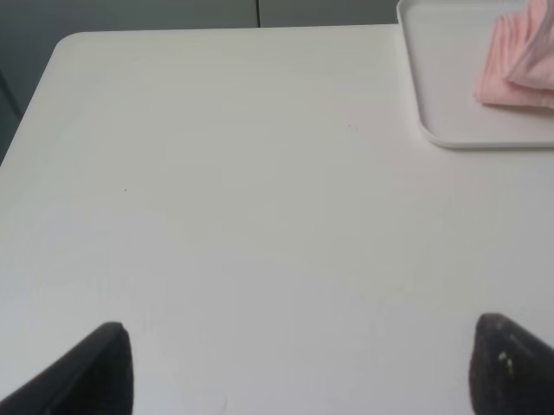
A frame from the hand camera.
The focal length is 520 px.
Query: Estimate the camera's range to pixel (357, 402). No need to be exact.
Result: Approximately 14 in
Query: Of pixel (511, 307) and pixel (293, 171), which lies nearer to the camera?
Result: Pixel (511, 307)
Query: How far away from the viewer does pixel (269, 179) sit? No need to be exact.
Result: Approximately 20 in
